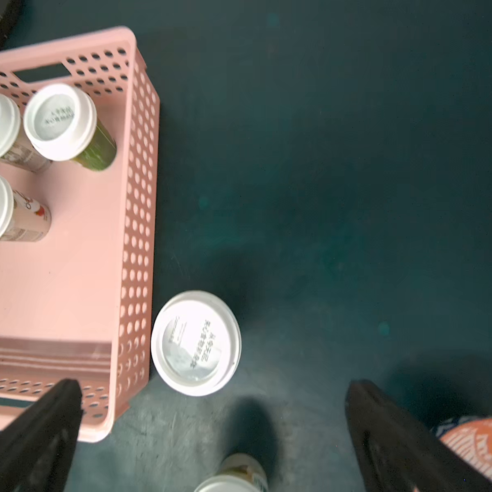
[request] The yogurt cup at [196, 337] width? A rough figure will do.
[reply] About 0.07 metres, judging by the image.
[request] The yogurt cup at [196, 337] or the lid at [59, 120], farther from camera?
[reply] The lid sits farther back.
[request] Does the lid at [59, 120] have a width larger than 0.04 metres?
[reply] Yep.
